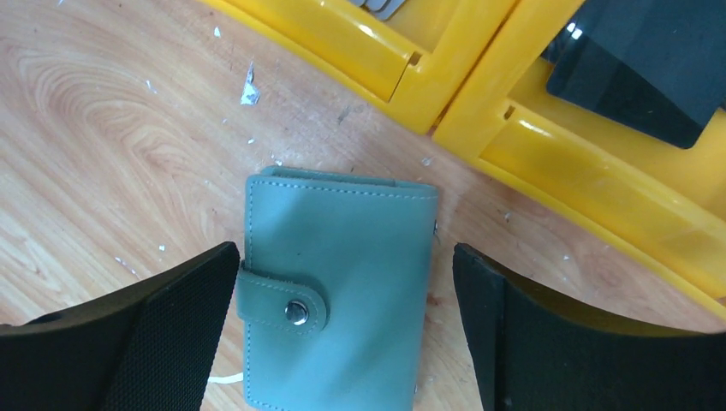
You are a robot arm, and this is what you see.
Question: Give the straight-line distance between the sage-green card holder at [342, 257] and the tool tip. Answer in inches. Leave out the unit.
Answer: 0.4

